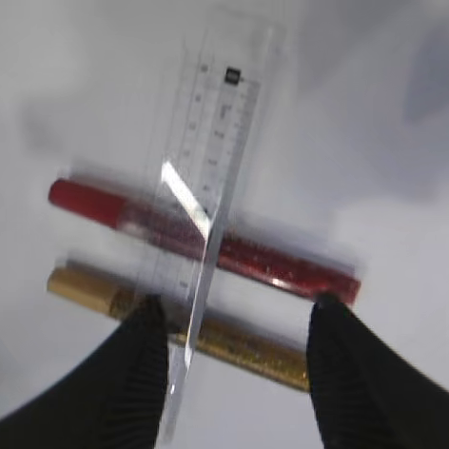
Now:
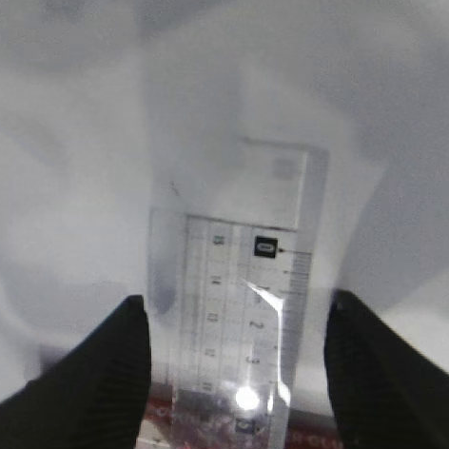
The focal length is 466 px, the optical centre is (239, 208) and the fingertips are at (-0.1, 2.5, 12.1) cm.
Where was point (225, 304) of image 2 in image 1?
[202, 115]
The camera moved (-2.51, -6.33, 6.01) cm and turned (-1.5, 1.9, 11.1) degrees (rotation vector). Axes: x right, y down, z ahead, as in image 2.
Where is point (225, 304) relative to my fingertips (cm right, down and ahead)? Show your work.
Match in image 1: (202, 115)
Lens distortion: small
With the camera's turn undone = (202, 115) rotated by (1.5, -1.9, -11.1) degrees = (168, 112)
Parallax in y = 112 - 304 = -192 px
Pixels from centre = 112 - 208 = -96 px
Depth = (focal length * move down - pixels from centre * move ahead) / parallax = (466 * (-6.33) - (-96) * 6.01) / (-192) = (-2949.78 - (-576.96)) / (-192) = -2372.82 / (-192) = 12.4 cm
Right of the camera = (x - centre x) * depth / focal length = (225 - 239) * 12.4 / 466 = -0.4 cm
Down from the camera = (y - centre y) * depth / focal length = (304 - 208) * 12.4 / 466 = 2.6 cm
Offset = (right, down, depth) - fingertips = (-0.4, 2.6, 12.4) - (-0.1, 2.5, 12.1) = (-0.3, 0.1, 0.3) cm
Would the fingertips close on that exact spot? yes
